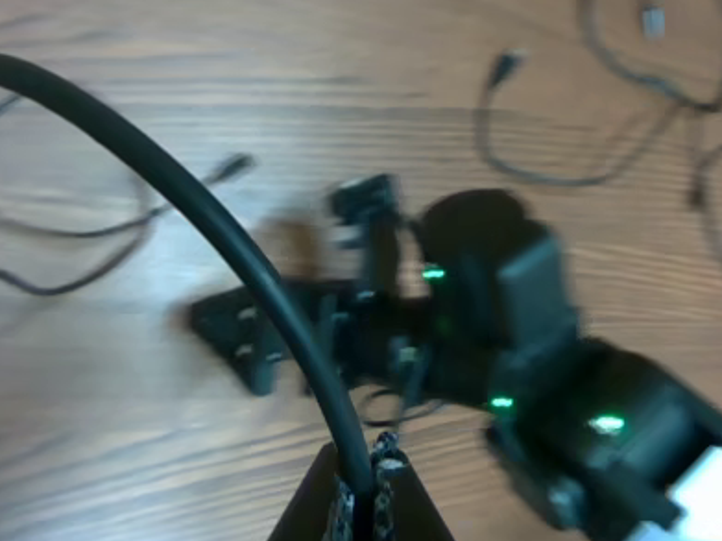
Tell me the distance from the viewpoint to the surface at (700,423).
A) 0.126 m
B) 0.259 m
B) 0.259 m
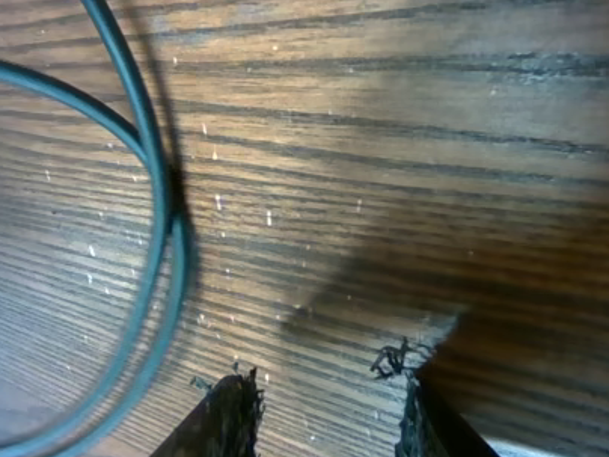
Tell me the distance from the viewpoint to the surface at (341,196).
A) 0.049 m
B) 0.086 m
B) 0.086 m
